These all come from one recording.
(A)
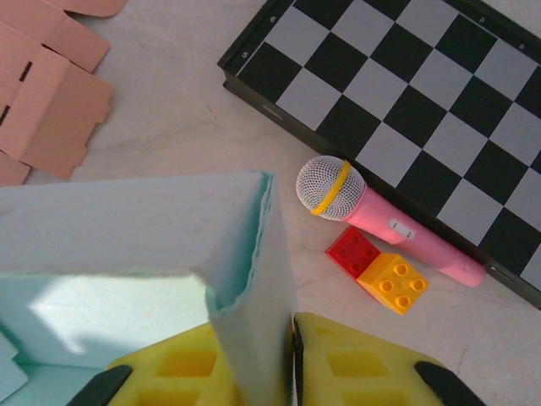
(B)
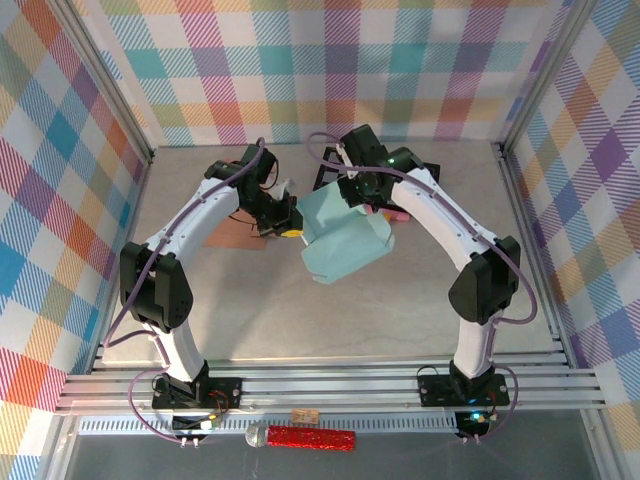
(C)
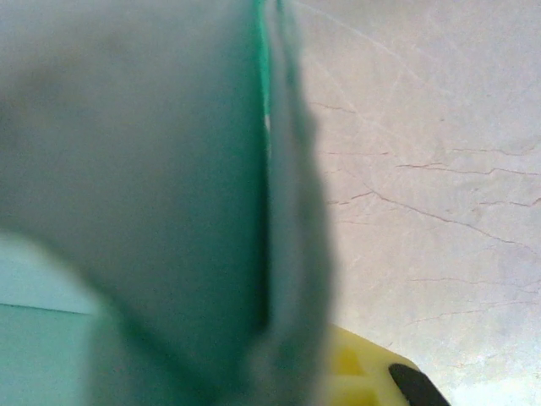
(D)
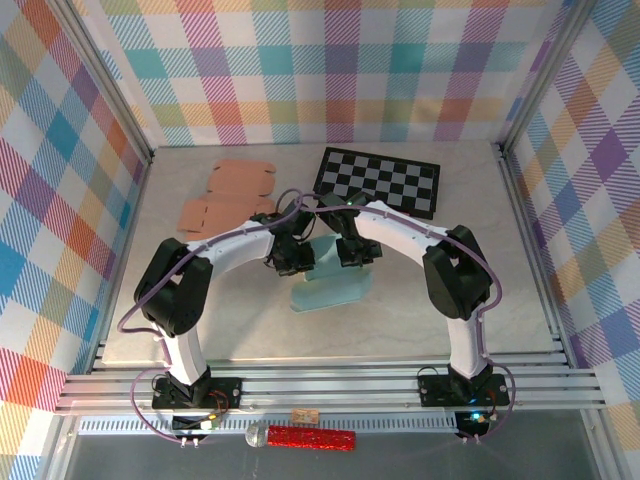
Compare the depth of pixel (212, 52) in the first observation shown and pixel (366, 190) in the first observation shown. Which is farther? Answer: Pixel (212, 52) in the first observation shown.
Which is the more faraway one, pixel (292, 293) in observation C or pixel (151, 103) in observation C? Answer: Pixel (292, 293) in observation C, by depth.
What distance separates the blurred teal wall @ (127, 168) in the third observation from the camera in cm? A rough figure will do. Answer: I'd estimate 12 centimetres.
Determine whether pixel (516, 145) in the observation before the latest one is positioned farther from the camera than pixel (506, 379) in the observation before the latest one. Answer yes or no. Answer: no
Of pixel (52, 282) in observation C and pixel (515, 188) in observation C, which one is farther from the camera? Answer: Pixel (515, 188) in observation C, by depth.
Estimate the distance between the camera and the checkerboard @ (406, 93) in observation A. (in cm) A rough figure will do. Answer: It's about 27 centimetres away.
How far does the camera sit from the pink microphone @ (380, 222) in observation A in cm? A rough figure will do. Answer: I'd say 27 centimetres.
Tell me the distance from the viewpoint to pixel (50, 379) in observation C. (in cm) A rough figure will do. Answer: Pixel (50, 379) in observation C sits about 14 centimetres away.
